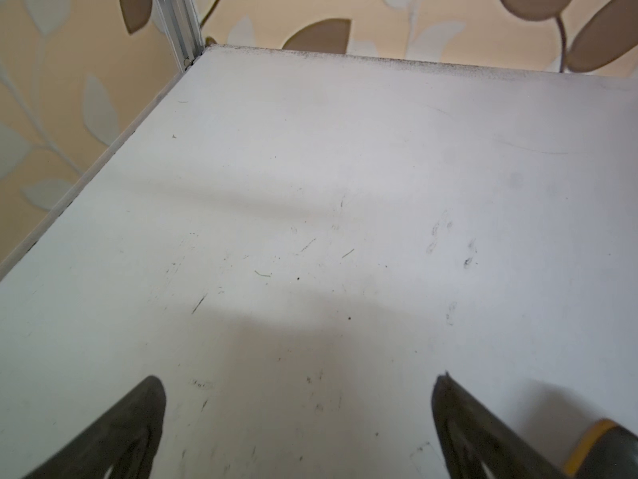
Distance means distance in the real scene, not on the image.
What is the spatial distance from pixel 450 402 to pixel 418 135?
236mm

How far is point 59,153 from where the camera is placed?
10.24 inches

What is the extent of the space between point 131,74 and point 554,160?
478 millimetres

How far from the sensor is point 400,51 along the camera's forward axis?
0.38 meters

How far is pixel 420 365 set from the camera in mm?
155

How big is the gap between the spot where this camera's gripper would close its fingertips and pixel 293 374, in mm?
59

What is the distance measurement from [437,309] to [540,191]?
0.14 metres

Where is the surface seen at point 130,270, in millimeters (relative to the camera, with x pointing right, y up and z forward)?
(-133, -21, 179)

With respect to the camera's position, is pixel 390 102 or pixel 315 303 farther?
pixel 390 102

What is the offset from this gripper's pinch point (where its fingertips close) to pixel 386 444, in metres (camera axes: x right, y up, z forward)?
(0.041, -0.044, 0.041)

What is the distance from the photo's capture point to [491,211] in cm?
21.7

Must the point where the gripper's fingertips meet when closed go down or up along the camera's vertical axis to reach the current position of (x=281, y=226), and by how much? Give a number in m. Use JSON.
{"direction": "up", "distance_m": 0.060}

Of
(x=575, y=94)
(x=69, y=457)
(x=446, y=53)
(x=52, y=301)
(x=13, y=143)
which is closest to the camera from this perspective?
(x=69, y=457)

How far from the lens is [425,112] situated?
0.29 m

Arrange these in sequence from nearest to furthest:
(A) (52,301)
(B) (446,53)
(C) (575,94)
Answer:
(A) (52,301) → (C) (575,94) → (B) (446,53)

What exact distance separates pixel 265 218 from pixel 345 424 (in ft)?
0.45

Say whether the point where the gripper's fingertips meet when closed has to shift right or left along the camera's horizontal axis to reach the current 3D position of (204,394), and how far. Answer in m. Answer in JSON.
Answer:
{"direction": "left", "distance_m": 0.055}

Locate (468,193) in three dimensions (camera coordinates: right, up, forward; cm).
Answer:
(12.1, 3.5, 22.7)

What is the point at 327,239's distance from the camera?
19.9 cm

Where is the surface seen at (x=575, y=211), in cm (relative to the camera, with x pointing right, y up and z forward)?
(19.5, 2.0, 21.9)

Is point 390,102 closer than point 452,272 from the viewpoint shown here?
No

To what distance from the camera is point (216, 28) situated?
1.288ft

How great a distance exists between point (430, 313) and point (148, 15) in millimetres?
470

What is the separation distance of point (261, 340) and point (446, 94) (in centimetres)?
31.0

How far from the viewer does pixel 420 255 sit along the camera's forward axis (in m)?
0.19

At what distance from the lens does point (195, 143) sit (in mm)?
256

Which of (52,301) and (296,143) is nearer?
(52,301)
